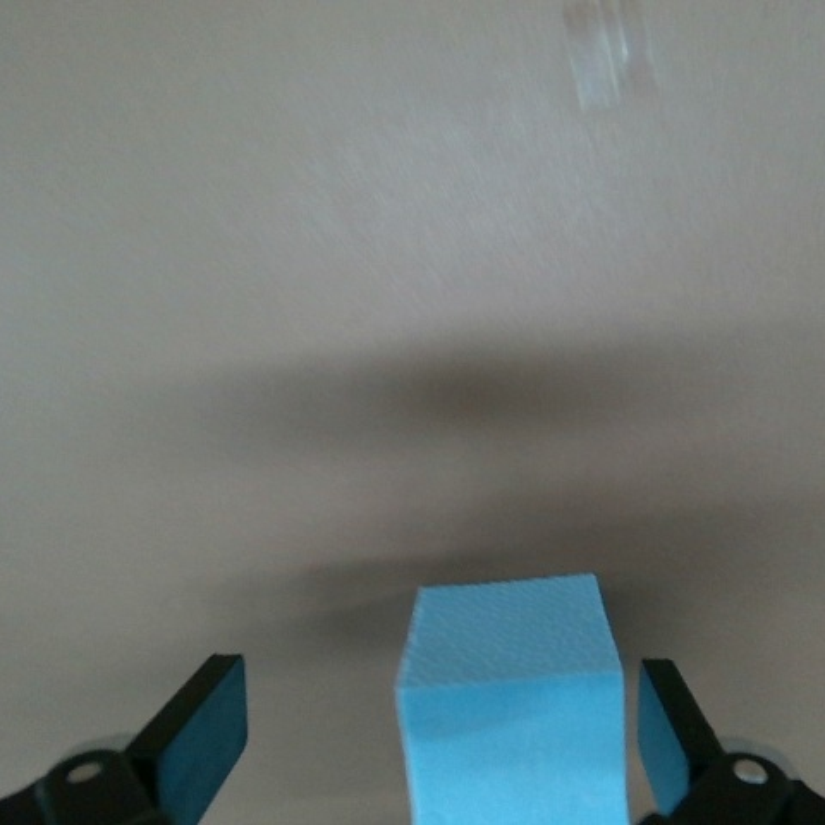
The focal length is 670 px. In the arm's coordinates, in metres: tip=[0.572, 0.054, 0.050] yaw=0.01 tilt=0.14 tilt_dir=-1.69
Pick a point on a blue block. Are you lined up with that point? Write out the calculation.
Blue block: pixel (509, 679)
Where the gripper would land: (459, 564)
Error right in the picture ≈ 0.016 m
Error up in the picture ≈ -0.003 m
Picture right, in the arm's axes = (cos(yaw), sin(yaw)) = (cos(0.01), sin(0.01)) = (1.000, 0.010)
Picture up, in the arm's axes = (-sin(yaw), cos(yaw)) = (-0.010, 1.000)
Move = error right × picture right + error up × picture up = 0.016 × (1.000, 0.010) + (-0.003) × (-0.010, 1.000) = (0.016, -0.003) m
Target = tip + move = (0.572, 0.054) + (0.016, -0.003) = (0.588, 0.051) m
Distance to move = √(0.016² + (-0.003)²) = 0.016 m
Lined up (within 0.02 m)? 0.016 < 0.02, so yes
